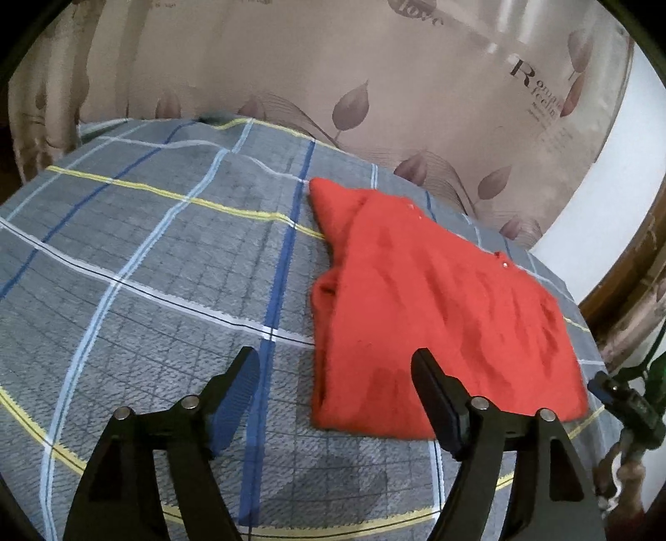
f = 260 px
Find the distance between pixel (274, 94) and the camera. No need to be exact. Use a full sentence. -> The distance between the lens and pixel (274, 94) is 12 inches.
Check which of pixel (219, 336) and pixel (551, 314) is farther from the camera. Use a full sentence. -> In terms of distance to the camera, between pixel (219, 336) and pixel (551, 314) the larger belongs to pixel (551, 314).
Pixel (213, 419) or pixel (421, 421), which one's closer? Use a full sentence. -> For pixel (421, 421) versus pixel (213, 419), closer to the camera is pixel (213, 419).
Say how far pixel (274, 94) is from pixel (213, 419). No need to be exact. Use a full sentence. -> Measured in 3D, the distance from pixel (274, 94) to pixel (213, 419) is 16 inches.
